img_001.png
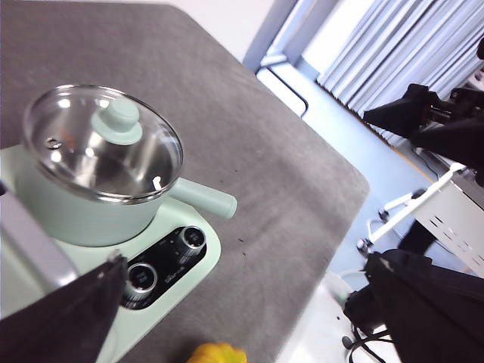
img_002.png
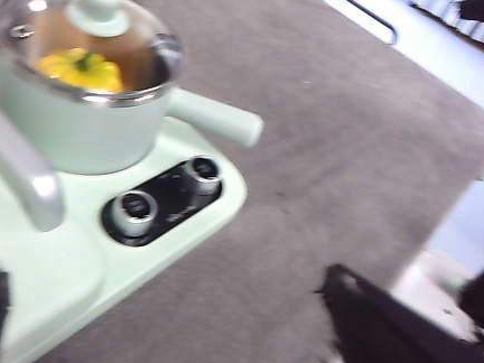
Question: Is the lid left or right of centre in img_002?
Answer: left

